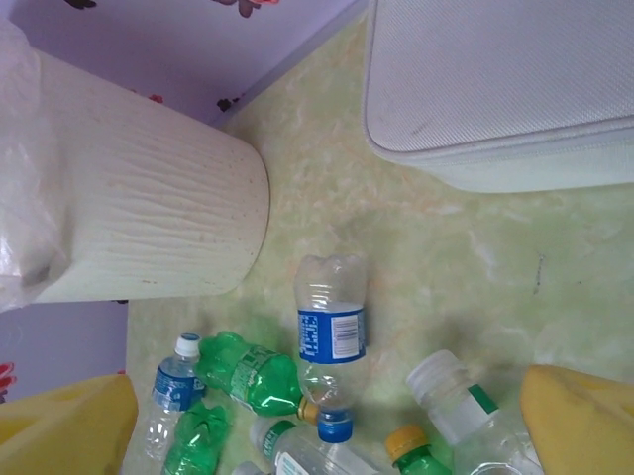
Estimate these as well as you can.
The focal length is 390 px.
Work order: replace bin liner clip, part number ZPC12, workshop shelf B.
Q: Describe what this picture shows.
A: Several clear and green plastic bottles lie on a pale green marbled surface near a white bin and a light grey case-like object, with yellow gripper fingers at the edges and a purple patterned wall behind.
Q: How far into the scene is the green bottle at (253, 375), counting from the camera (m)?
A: 0.370
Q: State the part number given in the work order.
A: ZPC12
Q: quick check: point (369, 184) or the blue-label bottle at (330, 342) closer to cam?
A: blue-label bottle at (330, 342)
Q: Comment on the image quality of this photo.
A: The photo is a little soft and grainy, but the main objects are clear enough to make out.
